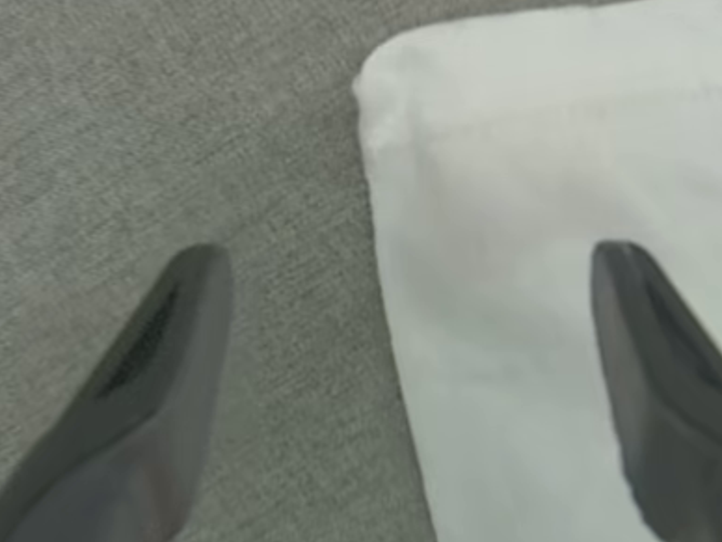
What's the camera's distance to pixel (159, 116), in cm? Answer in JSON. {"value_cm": 15.5}
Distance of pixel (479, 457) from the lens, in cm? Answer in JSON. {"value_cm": 15.4}
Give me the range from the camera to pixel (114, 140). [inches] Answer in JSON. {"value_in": 6.2}
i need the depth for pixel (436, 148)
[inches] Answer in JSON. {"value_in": 5.9}
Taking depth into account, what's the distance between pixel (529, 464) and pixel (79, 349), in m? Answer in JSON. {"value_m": 0.079}
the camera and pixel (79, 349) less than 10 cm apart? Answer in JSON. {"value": false}
